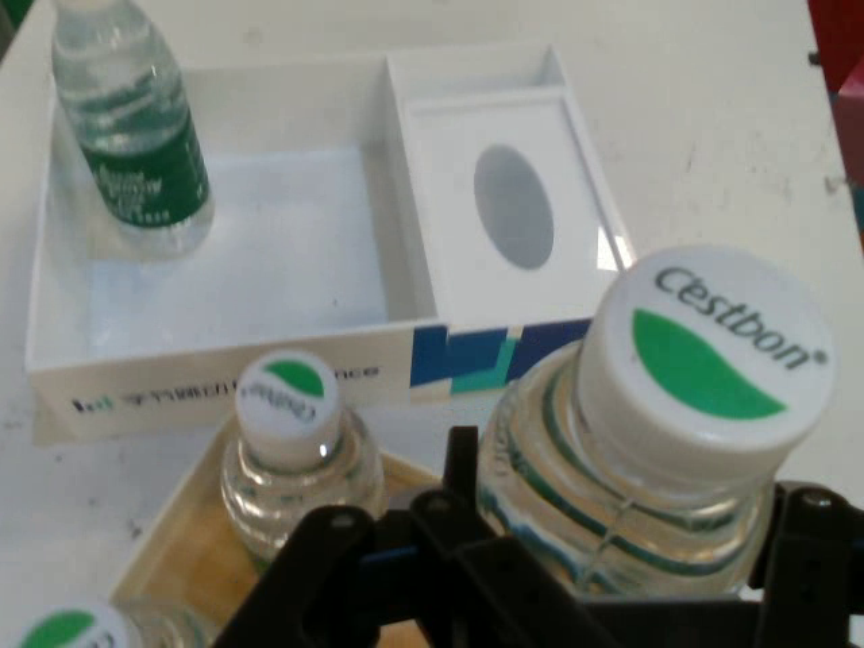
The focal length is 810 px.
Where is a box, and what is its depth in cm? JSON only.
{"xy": [419, 230], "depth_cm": 43.0}
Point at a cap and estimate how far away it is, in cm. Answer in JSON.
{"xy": [289, 408], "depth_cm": 24.6}
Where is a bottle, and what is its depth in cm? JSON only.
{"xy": [118, 81], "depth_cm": 38.8}
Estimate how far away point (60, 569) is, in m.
0.406
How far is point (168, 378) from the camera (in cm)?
40.0
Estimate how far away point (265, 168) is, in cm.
54.4
